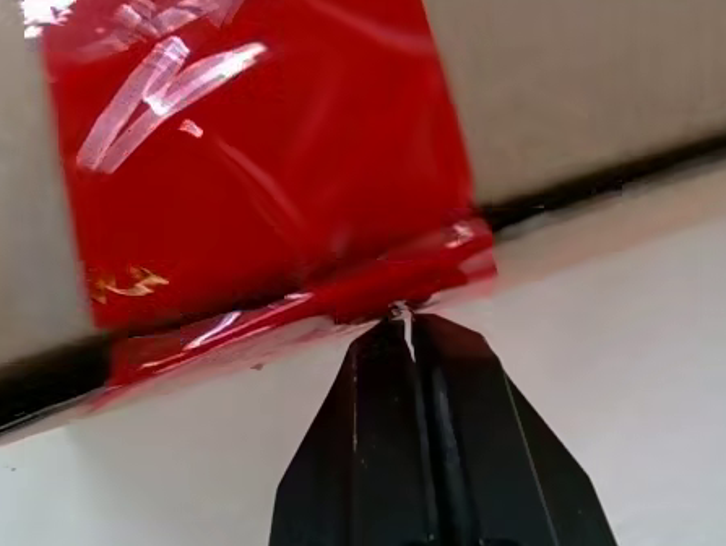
From the lens, the spot at (432, 340) is about 8.0 cm away.
When the spot at (99, 467) and the spot at (314, 226) are compared by camera distance, the farther is the spot at (99, 467).
Between the spot at (585, 517) and the spot at (83, 251), the distance is 6.2 cm.
From the lens, the spot at (257, 229) is about 7.3 cm away.
